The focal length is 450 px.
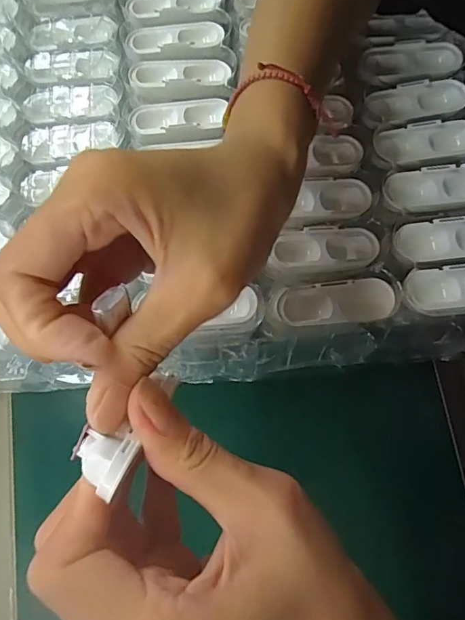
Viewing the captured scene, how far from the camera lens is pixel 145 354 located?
150mm

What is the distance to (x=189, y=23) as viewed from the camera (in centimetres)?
29.6

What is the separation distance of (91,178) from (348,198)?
0.191 meters

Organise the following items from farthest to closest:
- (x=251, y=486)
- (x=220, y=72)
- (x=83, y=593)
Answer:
(x=220, y=72)
(x=251, y=486)
(x=83, y=593)

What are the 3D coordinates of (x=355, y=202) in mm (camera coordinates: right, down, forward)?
(76, -68, 284)

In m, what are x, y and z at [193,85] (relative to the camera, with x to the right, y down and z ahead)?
(-0.025, -0.146, 0.280)

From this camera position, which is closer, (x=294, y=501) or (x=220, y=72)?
(x=294, y=501)

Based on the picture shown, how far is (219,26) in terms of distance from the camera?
297 millimetres

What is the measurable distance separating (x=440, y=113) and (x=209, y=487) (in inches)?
10.65

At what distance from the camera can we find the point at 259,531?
5.92 inches

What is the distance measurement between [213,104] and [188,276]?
18.3cm

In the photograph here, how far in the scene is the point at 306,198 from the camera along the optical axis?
27.5 cm

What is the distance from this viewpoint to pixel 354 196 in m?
0.282

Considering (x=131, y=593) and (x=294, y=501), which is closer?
(x=131, y=593)

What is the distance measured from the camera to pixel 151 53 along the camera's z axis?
287 millimetres

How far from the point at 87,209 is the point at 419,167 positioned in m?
0.227

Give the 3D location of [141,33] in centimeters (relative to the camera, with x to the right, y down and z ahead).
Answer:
(-6.3, -19.2, 29.6)

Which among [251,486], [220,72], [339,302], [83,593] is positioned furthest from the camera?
[220,72]

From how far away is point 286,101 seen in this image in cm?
19.0

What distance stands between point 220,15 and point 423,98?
147 mm

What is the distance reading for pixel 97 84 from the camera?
29.8 centimetres

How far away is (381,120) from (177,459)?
247mm

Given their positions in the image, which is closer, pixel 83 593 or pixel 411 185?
pixel 83 593
